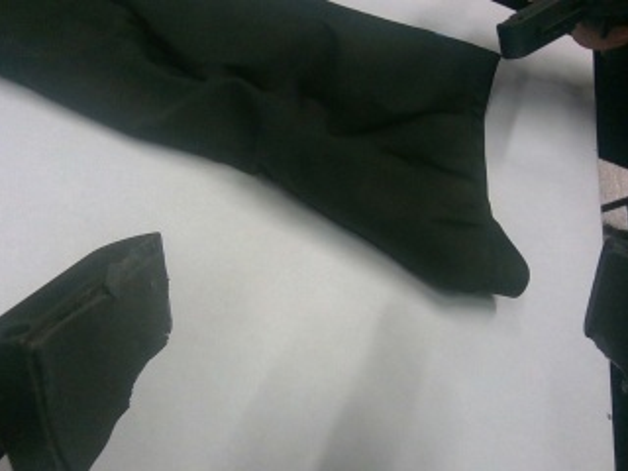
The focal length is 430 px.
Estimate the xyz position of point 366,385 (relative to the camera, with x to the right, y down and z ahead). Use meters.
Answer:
(0.018, 0.053, 0.148)

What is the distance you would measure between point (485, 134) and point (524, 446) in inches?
7.45

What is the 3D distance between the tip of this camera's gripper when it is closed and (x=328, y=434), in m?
0.062

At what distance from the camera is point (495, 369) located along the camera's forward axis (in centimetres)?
16.2

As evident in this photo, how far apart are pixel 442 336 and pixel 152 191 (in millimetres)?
134

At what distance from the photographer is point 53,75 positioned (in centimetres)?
20.9

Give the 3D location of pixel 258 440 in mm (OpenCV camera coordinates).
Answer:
(-17, 63, 131)

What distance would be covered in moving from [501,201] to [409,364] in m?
0.119

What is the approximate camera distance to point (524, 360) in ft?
0.550

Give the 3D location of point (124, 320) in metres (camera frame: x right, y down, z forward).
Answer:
(-0.034, 0.015, 0.078)

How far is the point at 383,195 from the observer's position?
18.8 centimetres

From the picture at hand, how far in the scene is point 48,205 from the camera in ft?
0.557

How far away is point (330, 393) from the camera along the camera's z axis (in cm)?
14.4

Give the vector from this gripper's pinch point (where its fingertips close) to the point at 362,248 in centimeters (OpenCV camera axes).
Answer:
(0.5, -0.2, 7.4)

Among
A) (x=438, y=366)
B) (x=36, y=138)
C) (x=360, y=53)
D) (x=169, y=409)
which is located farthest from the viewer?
(x=360, y=53)

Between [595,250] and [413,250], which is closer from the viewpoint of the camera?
[413,250]

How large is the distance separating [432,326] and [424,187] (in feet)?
0.212

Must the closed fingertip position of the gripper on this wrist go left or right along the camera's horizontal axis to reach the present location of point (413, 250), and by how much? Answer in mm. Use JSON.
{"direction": "right", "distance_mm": 26}

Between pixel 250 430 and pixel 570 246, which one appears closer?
pixel 250 430

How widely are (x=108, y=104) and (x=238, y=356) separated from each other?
13.7cm

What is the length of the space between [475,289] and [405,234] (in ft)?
0.122

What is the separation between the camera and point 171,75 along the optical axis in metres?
0.210

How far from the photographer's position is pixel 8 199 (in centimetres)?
16.8

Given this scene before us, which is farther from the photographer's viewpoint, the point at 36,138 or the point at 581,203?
the point at 581,203

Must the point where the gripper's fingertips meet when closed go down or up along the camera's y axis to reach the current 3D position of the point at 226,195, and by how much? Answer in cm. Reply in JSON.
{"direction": "up", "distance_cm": 2.5}

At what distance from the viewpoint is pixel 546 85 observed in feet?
1.093

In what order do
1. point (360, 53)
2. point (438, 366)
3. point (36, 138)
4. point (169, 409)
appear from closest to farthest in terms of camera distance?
point (169, 409) < point (438, 366) < point (36, 138) < point (360, 53)
